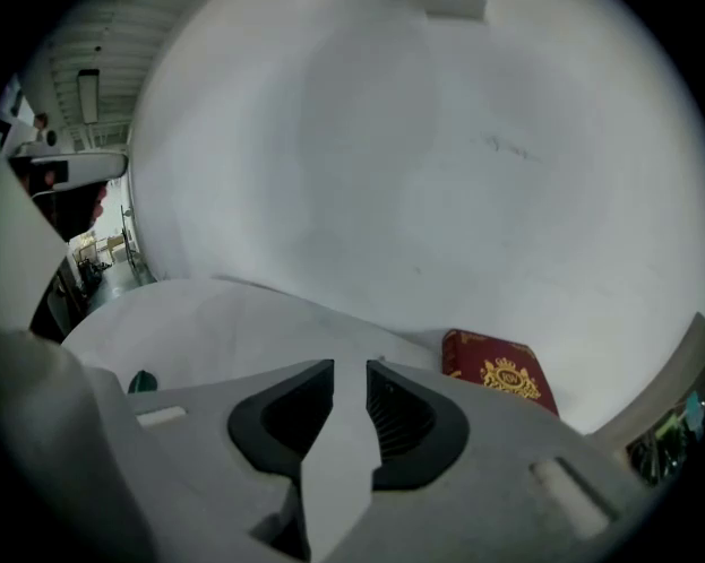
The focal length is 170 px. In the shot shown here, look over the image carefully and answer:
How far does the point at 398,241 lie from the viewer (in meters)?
0.228

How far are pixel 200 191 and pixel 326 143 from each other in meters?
0.438

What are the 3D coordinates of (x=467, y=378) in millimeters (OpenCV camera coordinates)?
(139, 117, 169)

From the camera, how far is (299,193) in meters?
0.253

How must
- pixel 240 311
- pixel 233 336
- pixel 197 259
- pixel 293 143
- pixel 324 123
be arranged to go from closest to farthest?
1. pixel 324 123
2. pixel 293 143
3. pixel 233 336
4. pixel 240 311
5. pixel 197 259

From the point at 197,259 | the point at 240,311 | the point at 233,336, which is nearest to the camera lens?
the point at 233,336

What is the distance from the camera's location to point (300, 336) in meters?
0.267

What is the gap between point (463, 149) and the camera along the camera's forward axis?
0.148 metres

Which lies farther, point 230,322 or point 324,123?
point 230,322

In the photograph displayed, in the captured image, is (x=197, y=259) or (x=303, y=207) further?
(x=197, y=259)

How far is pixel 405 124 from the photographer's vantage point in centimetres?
15.9

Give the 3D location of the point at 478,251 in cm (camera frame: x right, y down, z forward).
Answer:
(16.2, -3.8, 19.1)

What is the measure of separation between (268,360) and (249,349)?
0.039m

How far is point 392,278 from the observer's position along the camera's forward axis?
0.255m

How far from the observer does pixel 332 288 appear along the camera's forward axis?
308 millimetres

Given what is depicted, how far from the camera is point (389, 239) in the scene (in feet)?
0.759

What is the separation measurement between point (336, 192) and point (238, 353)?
0.930 feet

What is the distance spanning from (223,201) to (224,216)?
1.46 inches

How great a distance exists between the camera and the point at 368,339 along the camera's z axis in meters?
0.273

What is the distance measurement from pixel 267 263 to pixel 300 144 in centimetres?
24.6

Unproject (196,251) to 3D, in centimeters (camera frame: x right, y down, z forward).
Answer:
(-58.9, -11.0, 50.4)

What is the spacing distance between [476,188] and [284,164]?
28.5 cm

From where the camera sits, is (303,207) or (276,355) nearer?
(276,355)
